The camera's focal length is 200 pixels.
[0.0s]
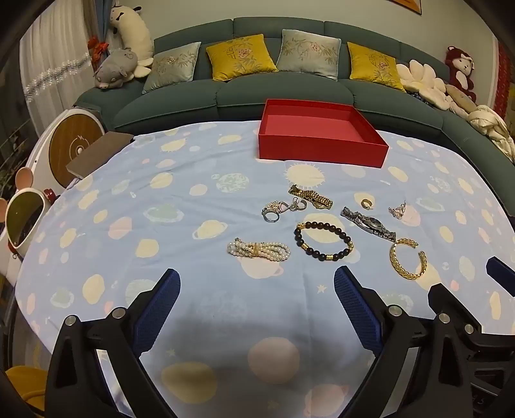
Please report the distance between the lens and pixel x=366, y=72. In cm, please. About 92.2 cm from the camera.
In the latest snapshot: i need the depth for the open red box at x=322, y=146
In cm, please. Maybe 31.3 cm.
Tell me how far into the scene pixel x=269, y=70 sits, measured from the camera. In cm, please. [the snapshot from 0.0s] Pixel x=269, y=70 sits about 102.7 cm away.
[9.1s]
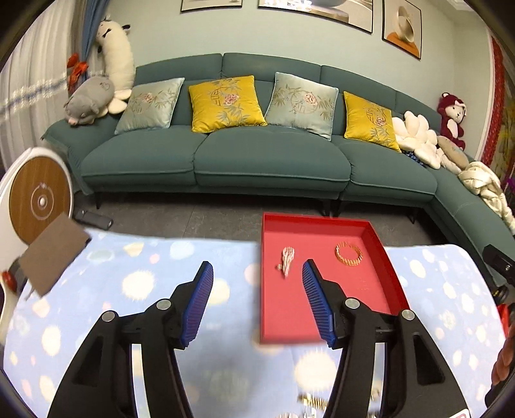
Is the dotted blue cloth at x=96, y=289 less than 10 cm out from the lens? No
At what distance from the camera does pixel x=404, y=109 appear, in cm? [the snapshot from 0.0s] I'd estimate 77.1 cm.
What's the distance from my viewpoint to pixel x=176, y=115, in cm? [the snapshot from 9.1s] The depth is 107.3 cm.
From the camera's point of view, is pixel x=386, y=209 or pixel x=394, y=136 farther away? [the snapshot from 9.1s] Pixel x=386, y=209.
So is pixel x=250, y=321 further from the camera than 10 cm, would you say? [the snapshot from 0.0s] Yes
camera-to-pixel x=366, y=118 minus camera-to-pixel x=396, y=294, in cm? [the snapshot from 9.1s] 76.5 cm, approximately.
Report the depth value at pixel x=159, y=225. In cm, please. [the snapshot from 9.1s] Somewhere near 94.4 cm.
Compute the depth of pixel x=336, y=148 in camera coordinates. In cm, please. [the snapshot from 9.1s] 92.0 cm from the camera.
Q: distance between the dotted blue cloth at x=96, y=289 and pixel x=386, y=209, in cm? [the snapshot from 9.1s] That's roughly 155.1 cm.
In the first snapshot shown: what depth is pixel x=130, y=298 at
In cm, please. 18.2 cm.
